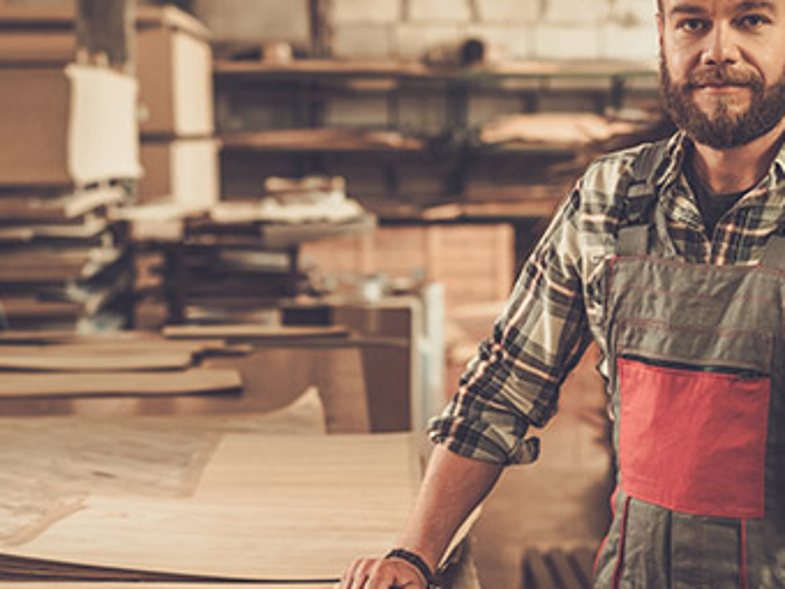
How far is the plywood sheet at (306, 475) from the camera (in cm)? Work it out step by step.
Endpoints: (202, 470), (421, 470)
True size ≈ 31.6 cm
Size in the image = 421 - 202 = 219 px
Focal length ≈ 1290 px
Distance = focal length · true size / size in the image = 1290 · 31.6 / 219 = 186.1 cm
